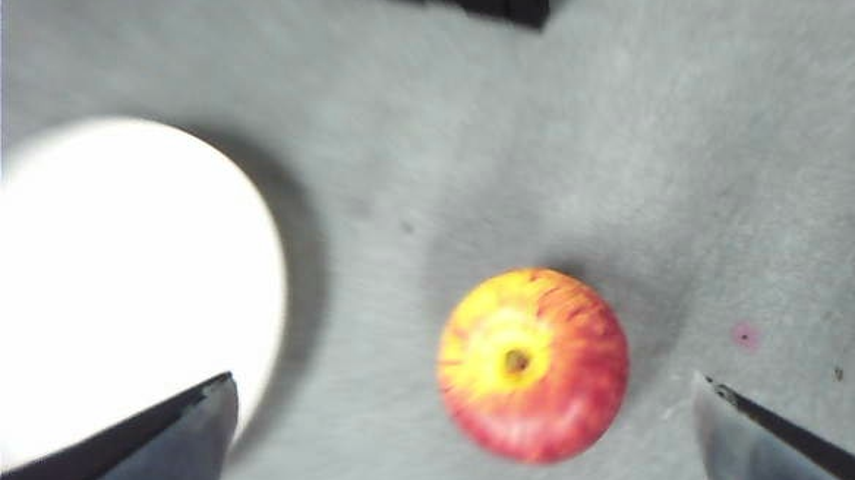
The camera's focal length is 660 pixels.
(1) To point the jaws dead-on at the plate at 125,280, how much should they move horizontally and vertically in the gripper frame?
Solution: Left by 18.1 cm / down by 5.9 cm
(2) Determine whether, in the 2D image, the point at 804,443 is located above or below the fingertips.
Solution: Below
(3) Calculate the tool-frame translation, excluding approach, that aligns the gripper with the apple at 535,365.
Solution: Right by 2.0 cm / down by 4.5 cm
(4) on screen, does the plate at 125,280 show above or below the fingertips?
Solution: Above
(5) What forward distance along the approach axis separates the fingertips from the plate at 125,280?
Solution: 19.8 cm
